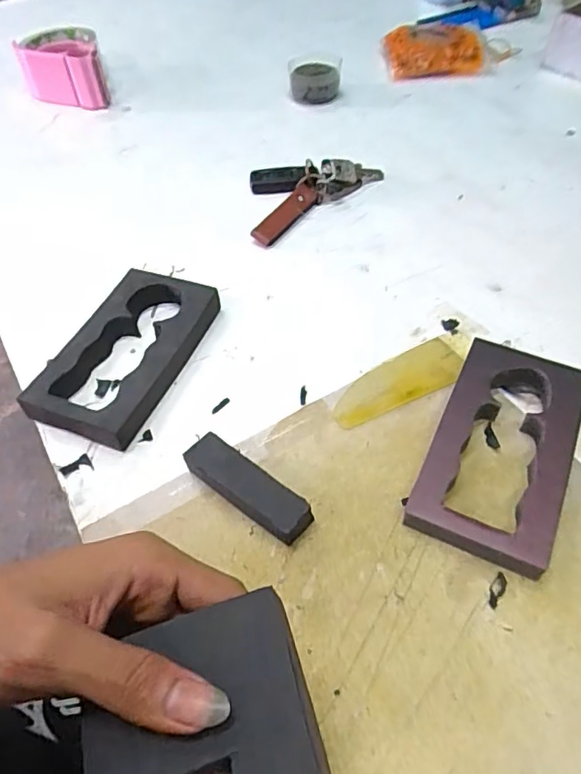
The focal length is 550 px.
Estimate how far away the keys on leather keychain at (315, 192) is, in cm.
52.5
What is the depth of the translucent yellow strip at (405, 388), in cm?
38.5
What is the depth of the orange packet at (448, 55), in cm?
64.2
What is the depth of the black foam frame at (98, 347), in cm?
40.1
